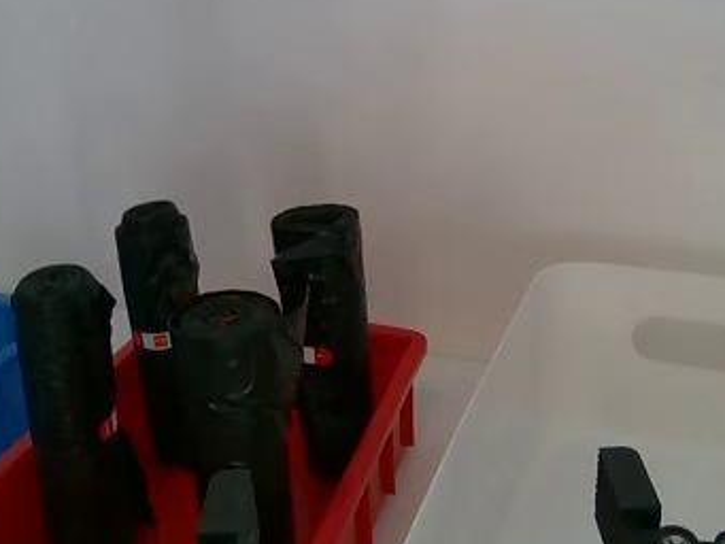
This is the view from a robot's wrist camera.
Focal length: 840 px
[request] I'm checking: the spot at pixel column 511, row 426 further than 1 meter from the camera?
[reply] nope
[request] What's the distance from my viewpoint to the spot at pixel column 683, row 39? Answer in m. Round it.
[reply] 0.49 meters
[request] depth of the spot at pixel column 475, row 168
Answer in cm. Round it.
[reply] 56 centimeters
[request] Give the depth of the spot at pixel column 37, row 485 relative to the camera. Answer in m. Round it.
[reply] 0.43 meters
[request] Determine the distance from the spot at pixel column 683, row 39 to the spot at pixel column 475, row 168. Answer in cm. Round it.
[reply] 16 centimeters
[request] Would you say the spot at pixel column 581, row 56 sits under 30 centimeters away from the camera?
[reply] nope
